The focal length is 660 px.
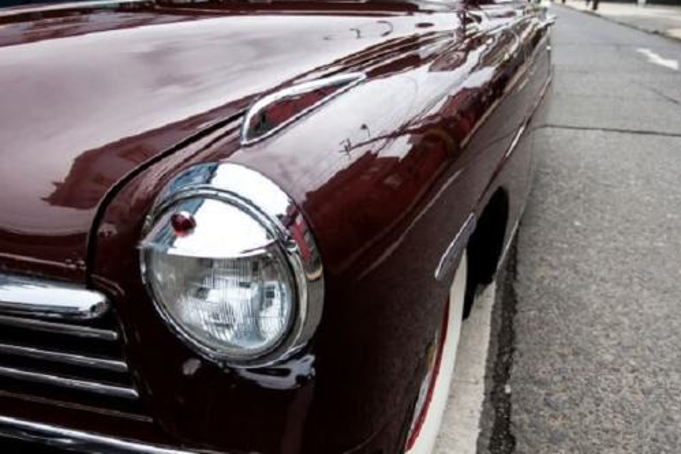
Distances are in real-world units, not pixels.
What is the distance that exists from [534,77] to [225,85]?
67.4 inches

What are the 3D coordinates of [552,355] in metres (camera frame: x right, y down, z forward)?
(0.73, 0.45, 2.41)

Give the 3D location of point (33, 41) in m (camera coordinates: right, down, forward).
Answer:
(-0.66, -0.40, 1.33)

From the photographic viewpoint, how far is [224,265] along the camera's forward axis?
854 mm

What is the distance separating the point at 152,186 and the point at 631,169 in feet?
14.4

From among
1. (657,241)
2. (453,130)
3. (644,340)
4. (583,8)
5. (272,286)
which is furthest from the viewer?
(583,8)

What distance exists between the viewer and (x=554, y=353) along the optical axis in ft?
7.95

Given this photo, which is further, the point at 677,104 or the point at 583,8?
the point at 583,8

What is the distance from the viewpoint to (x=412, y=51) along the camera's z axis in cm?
162

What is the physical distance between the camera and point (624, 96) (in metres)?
7.60

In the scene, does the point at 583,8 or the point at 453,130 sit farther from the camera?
the point at 583,8

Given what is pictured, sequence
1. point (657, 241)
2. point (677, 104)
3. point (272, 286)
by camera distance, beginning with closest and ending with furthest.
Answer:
point (272, 286)
point (657, 241)
point (677, 104)

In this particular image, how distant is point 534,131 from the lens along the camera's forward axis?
278 centimetres

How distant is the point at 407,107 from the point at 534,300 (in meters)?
1.77

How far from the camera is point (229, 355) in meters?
0.88

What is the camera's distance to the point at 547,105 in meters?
3.52

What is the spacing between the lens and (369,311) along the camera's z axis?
952 millimetres

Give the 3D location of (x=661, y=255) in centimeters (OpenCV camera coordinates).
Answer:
(150, 13, 331)

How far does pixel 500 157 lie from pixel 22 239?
4.20 feet

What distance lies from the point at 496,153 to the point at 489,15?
0.82 meters

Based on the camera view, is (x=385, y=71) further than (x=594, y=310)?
No

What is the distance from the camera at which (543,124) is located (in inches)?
130

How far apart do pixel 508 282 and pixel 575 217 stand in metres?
1.05
